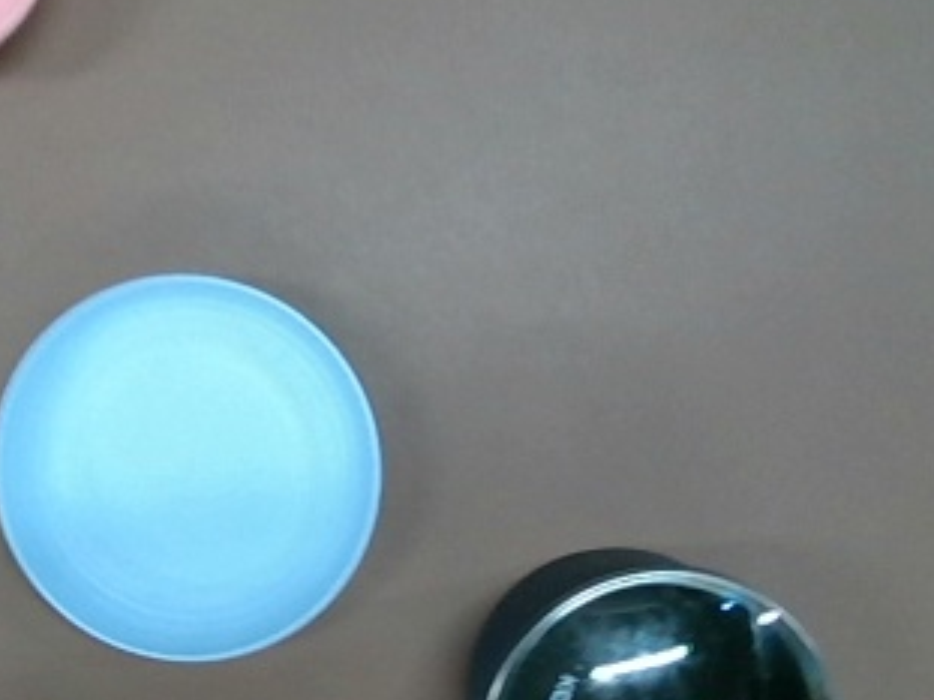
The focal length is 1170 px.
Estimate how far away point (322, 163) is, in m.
0.600
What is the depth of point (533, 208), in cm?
60.3
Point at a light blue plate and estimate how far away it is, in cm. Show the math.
Location: (184, 458)
Endpoints: (186, 277), (186, 659)
Size in pixels = 659 - 277 = 382 px
Physical size ≈ 19.7 cm
Distance from the camera = focal length × physical size / size in pixels = 1170 × 19.7 / 382 = 60.3 cm
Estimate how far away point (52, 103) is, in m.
0.596
